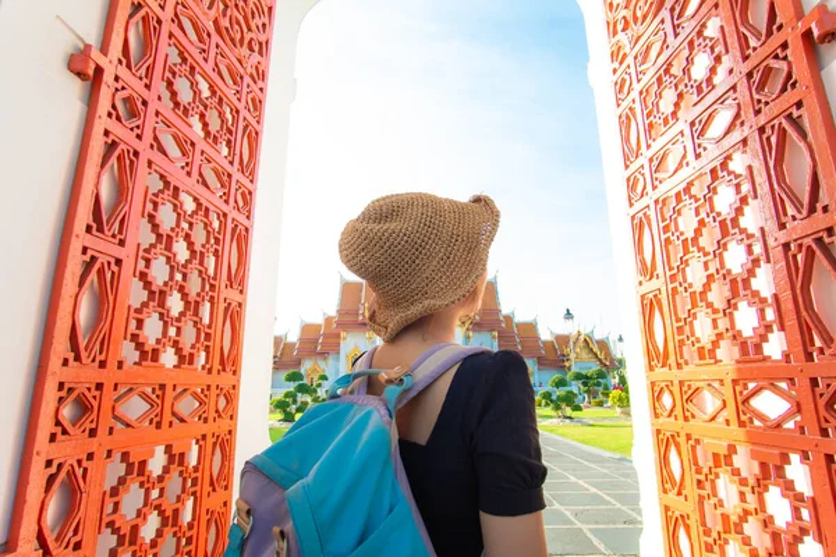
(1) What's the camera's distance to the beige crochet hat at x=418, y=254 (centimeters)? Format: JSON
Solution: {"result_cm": 91.1}
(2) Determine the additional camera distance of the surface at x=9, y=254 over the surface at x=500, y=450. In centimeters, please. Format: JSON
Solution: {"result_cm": 30.3}
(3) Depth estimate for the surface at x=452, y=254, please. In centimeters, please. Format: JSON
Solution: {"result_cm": 91.7}
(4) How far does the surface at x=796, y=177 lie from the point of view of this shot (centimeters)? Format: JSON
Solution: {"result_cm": 134.4}
